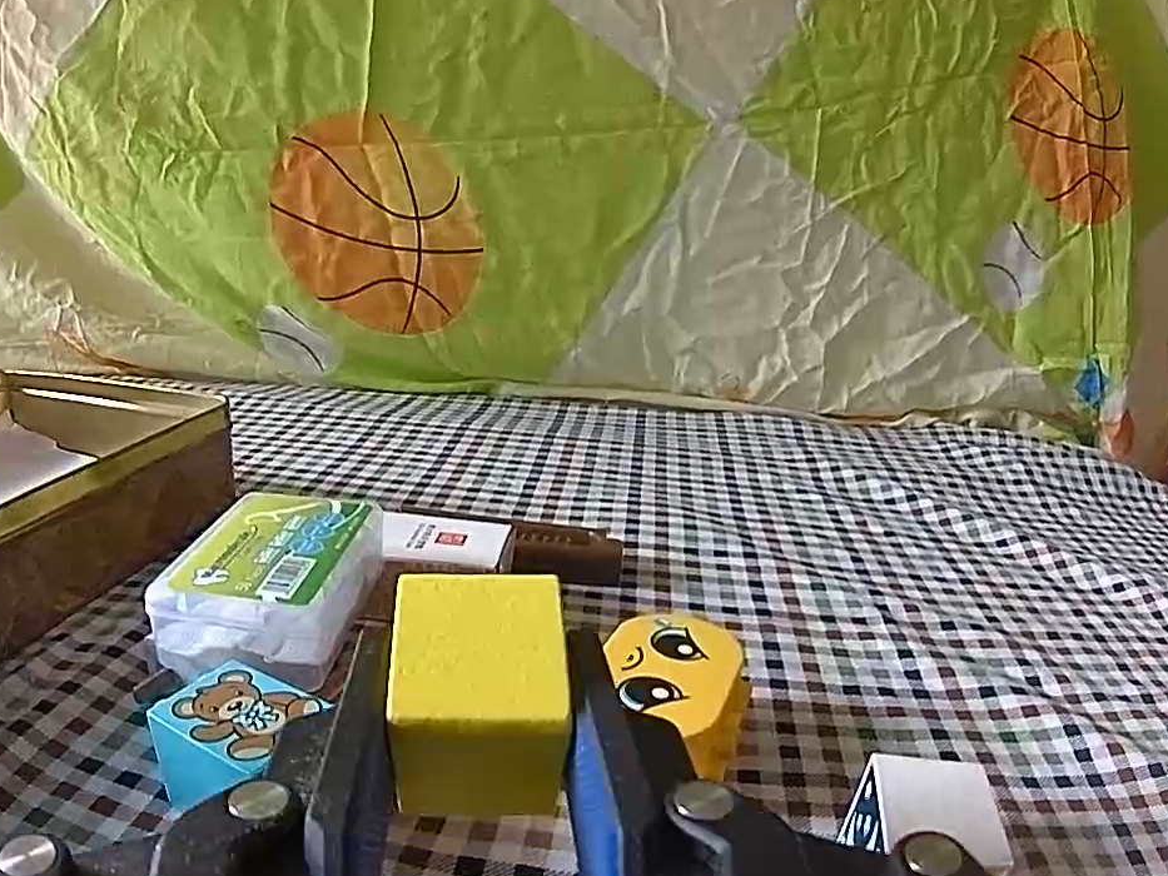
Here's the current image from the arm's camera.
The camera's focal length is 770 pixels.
**Question:** Before the grasp: does the yellow foam block at <480, 718> fit within a 4 cm grip aperture? (Y/N)
**Answer:** Y.

**Question:** Please determine how far apart the cube at <215, 730> and the yellow foam block at <480, 718> are. [cm] Just the number.
**Answer:** 9.3

**Question:** Can you see whether the cube at <215, 730> or the yellow foam block at <480, 718> is farther from the camera?
**Answer:** cube

